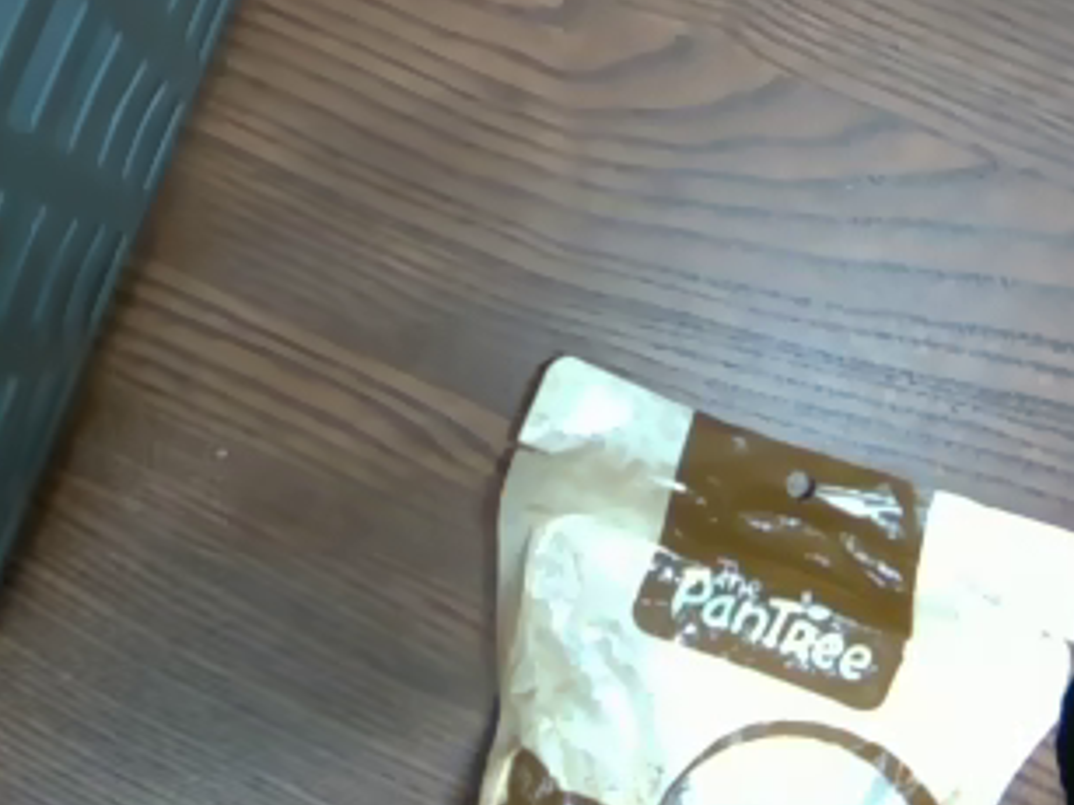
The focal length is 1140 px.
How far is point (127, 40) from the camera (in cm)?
24.9
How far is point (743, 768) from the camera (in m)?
0.297
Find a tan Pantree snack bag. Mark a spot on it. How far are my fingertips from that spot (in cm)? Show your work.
Where the fingertips would meet: pixel (444, 692), depth ≈ 9.5 cm
Tan Pantree snack bag: pixel (788, 624), depth ≈ 29.9 cm
Forward = object depth − fingertip depth = 29.9 − 9.5 = 20.4 cm
Right of the fingertips ≈ 8.9 cm
Down from the fingertips ≈ 5.5 cm
Total distance = √(forward² + right² + down²) = √(20.4² + 8.9² + 5.5²) = 22.9 cm
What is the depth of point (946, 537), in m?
0.311
